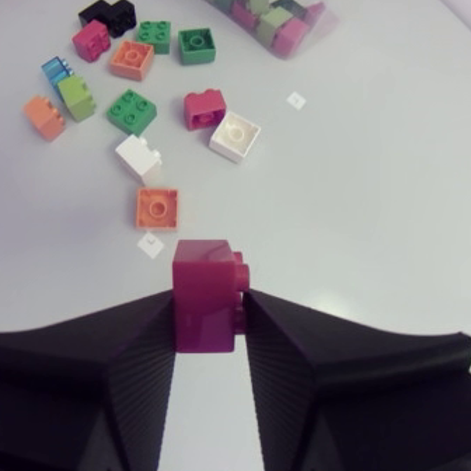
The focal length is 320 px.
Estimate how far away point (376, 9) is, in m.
0.346
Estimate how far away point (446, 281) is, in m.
0.277
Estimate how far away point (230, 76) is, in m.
0.294
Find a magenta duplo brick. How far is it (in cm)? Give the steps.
Pixel: (208, 297)
Edge pixels: (173, 296), (241, 296)
Apparent size = 241 - 173 = 68 px
Real size ~ 2.1 cm
Distance = focal length * real size / apparent size = 320 * 2.1 / 68 = 9.9 cm
